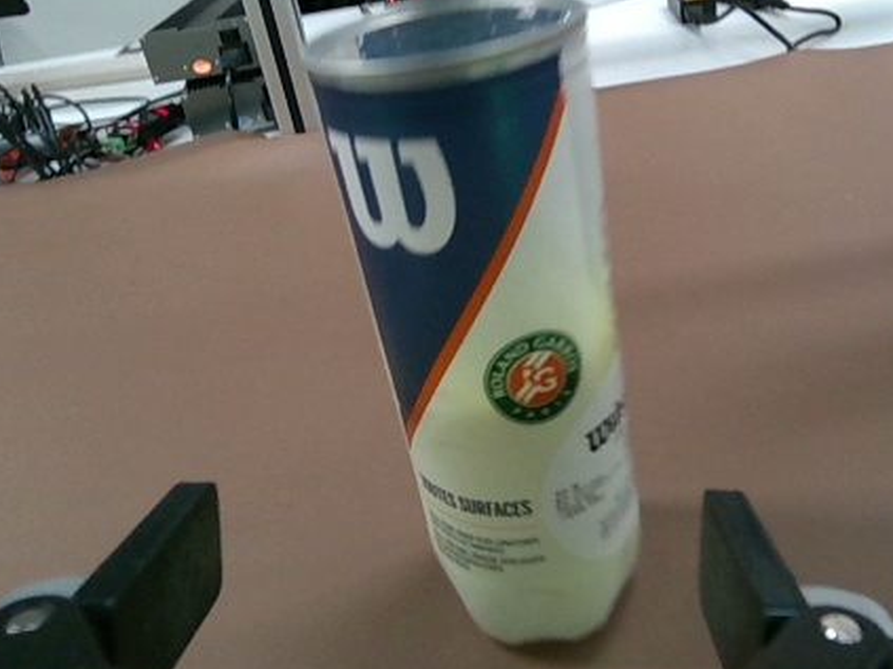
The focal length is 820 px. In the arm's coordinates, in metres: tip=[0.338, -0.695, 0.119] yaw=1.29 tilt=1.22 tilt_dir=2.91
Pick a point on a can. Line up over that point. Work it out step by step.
Can: at (490, 408)
Where the gripper would land: below the image
Offset right in the image ≈ 0.002 m
Offset up in the image ≈ 0.062 m
Image right, in the arm's axes = (cos(yaw), sin(yaw)) = (cos(1.29), sin(1.29)) = (0.277, 0.961)
Image up, in the arm's axes = (-sin(yaw), cos(yaw)) = (-0.961, 0.277)
Move = offset right * image right + offset up * image up = 0.002 * (0.277, 0.961) + 0.062 * (-0.961, 0.277) = (-0.059, 0.019) m
Target = tip + move = (0.338, -0.695) + (-0.059, 0.019) = (0.279, -0.676) m
Distance to move = sqrt((-0.059)^2 + 0.019^2) = 0.062 m
Lined up already (within 0.02 m)? 0.062 >= 0.02, so no
